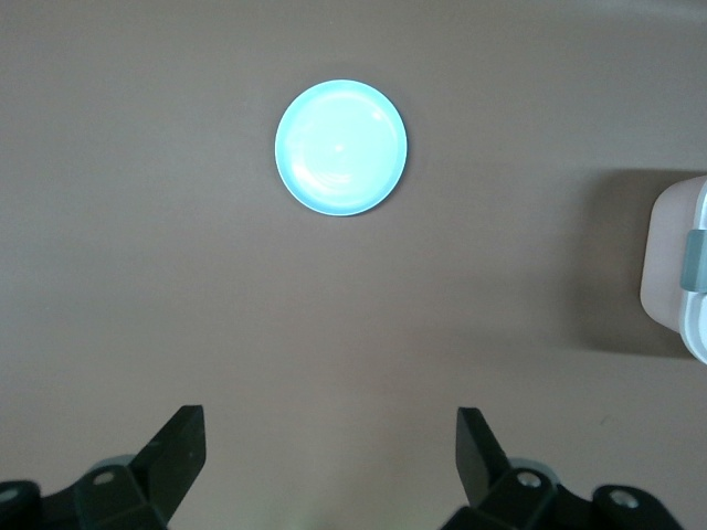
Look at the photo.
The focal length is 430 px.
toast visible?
No
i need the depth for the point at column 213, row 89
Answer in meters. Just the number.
0.619
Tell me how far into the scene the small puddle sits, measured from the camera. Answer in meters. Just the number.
Can't see any small puddle
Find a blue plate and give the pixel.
column 339, row 146
